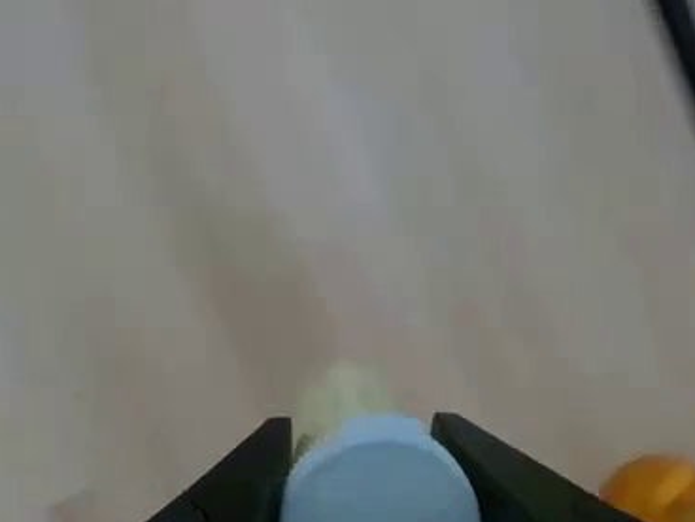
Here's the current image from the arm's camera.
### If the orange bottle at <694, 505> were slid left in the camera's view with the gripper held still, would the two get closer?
yes

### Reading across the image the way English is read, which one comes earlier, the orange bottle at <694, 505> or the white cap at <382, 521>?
the white cap

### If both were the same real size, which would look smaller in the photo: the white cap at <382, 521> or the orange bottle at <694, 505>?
the orange bottle

